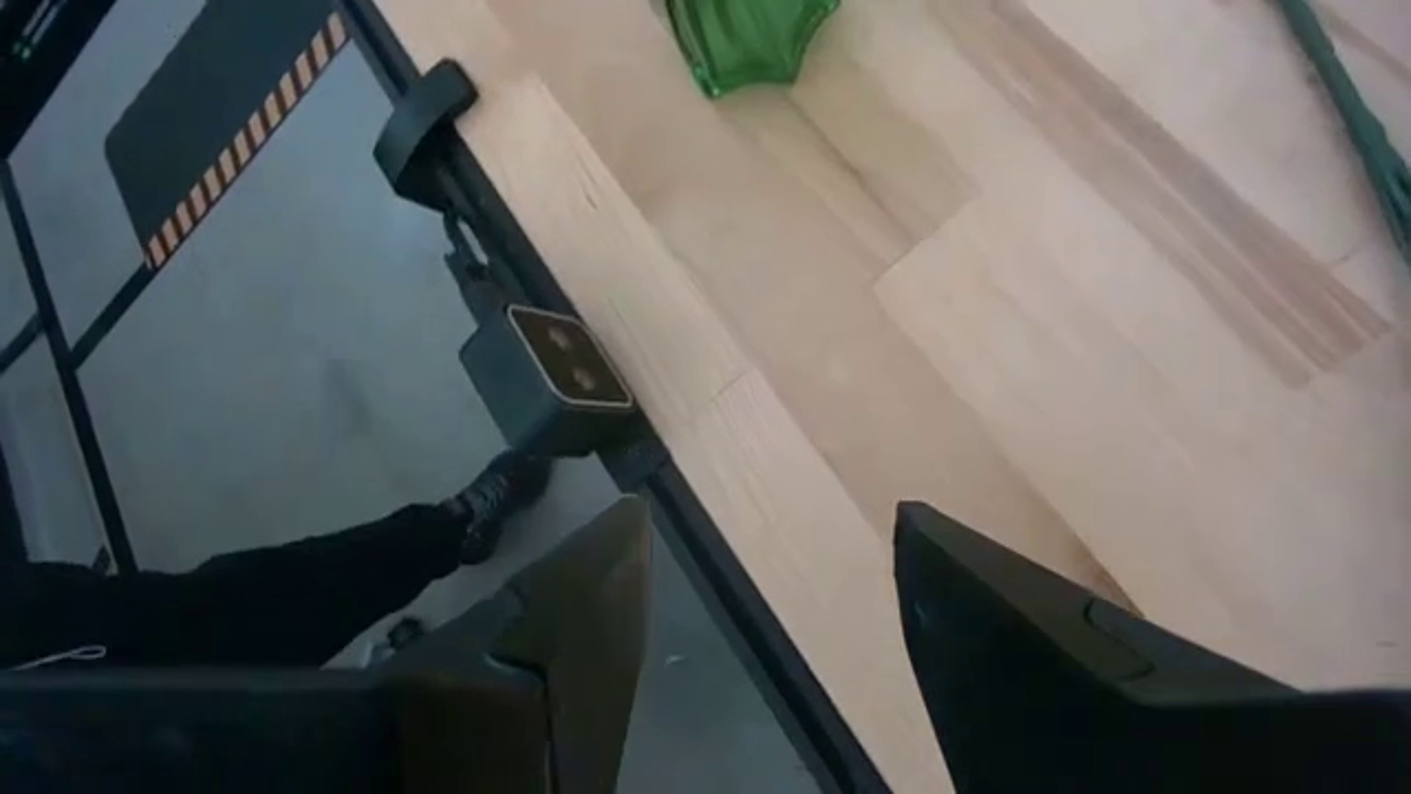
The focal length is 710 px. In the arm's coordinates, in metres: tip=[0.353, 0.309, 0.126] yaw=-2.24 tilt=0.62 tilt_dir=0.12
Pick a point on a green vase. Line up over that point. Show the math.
Green vase: at (741, 36)
Where the gripper would land: (926, 482)
Gap right in the picture ≈ -0.055 m
Gap up in the picture ≈ 0.152 m
Picture right, in the arm's axes = (cos(yaw), sin(yaw)) = (cos(-2.24), sin(-2.24)) = (-0.620, -0.784)
Picture up, in the arm's axes = (-sin(yaw), cos(yaw)) = (0.784, -0.620)
Move = gap right · picture right + gap up · picture up = -0.055 · (-0.620, -0.784) + 0.152 · (0.784, -0.620) = (0.153, -0.051) m
Target = tip + move = (0.353, 0.309) + (0.153, -0.051) = (0.506, 0.258) m
Length of the move = √(0.153² + (-0.051)²) = 0.161 m
Lined up before moving (within 0.02 m)? 0.161 ≥ 0.02, so no
